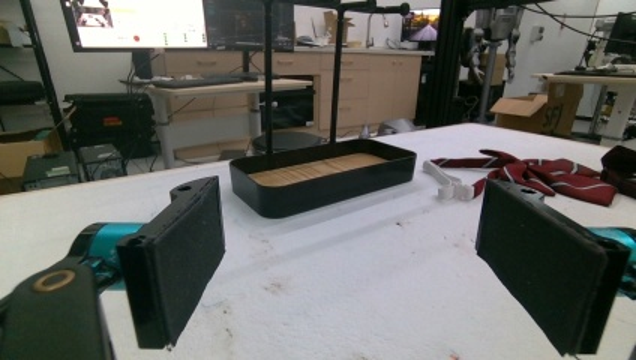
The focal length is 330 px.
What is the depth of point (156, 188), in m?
0.35
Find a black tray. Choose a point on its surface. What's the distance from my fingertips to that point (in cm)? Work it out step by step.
Where the fingertips would meet: at (346, 201), depth ≈ 11.4 cm
Black tray: at (326, 179), depth ≈ 30.1 cm
Forward = object depth - fingertip depth = 30.1 - 11.4 = 18.7 cm
Right of the fingertips ≈ -0.2 cm
Down from the fingertips ≈ -0.8 cm
Straight-line distance = sqrt(forward^2 + right^2 + down^2) = sqrt(18.7^2 + (-0.2)^2 + (-0.8)^2) = 18.7 cm
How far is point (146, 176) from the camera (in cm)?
38.3
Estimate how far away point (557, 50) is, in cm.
387.2
